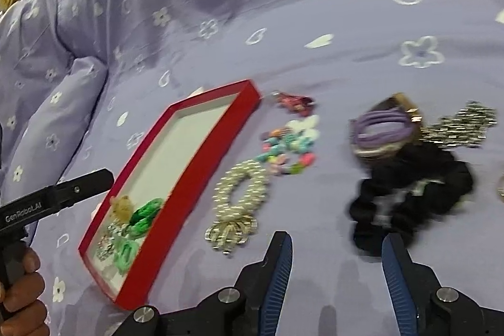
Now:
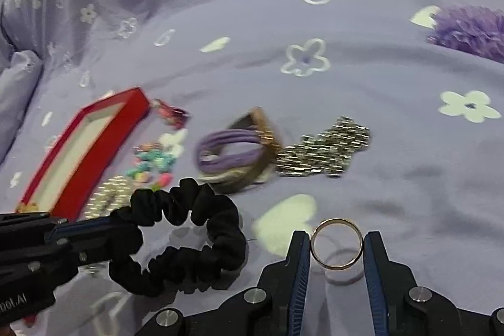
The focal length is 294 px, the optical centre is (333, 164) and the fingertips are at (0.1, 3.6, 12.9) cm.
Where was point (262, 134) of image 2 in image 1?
[413, 112]
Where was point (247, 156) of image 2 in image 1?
[399, 132]
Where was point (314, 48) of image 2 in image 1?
[427, 44]
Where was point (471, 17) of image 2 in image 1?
out of view
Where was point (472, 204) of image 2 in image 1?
out of view
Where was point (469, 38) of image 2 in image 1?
out of view
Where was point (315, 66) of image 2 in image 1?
[431, 59]
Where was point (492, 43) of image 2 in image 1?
out of view
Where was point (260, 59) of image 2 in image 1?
[377, 53]
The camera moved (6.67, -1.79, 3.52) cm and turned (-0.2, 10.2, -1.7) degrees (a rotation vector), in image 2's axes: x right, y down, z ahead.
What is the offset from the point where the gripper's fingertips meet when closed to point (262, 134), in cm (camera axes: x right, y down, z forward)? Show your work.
Same point in image 1: (413, 112)
Lens distortion: small
With the camera's turn undone = (413, 112) rotated by (0.2, -10.2, 1.7) degrees = (360, 114)
Parallax in x = 360 - 262 = 98 px
Pixels from centre = 360 - 333 = 27 px
Depth = (focal length * move right - pixels from centre * move ahead) / parallax = (294 * 6.67 - 27 * 3.52) / 98 = (1960.98 - 95.04) / 98 = 1865.94 / 98 = 19.0 cm
Right of the camera = (x - centre x) * depth / focal length = (262 - 333) * 19.0 / 294 = -4.6 cm
Down from the camera = (y - centre y) * depth / focal length = (134 - 164) * 19.0 / 294 = -1.9 cm
Offset = (right, down, depth) - fingertips = (-4.6, -1.9, 19.0) - (0.1, 3.6, 12.9) = (-4.7, -5.5, 6.1) cm
Between the fingers? no
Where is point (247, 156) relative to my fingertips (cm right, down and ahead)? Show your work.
Same point in image 1: (399, 132)
Lens distortion: small
With the camera's turn undone = (399, 132) rotated by (0.2, -10.2, 1.7) degrees = (347, 133)
Parallax in x = 347 - 247 = 100 px
Pixels from centre = 347 - 333 = 14 px
Depth = (focal length * move right - pixels from centre * move ahead) / parallax = (294 * 6.67 - 14 * 3.52) / 100 = (1960.98 - 49.28) / 100 = 1911.7 / 100 = 19.1 cm
Right of the camera: about -5.8 cm
Down from the camera: about -0.5 cm
Offset = (right, down, depth) - fingertips = (-5.8, -0.5, 19.1) - (0.1, 3.6, 12.9) = (-5.9, -4.1, 6.2) cm
Between the fingers? no
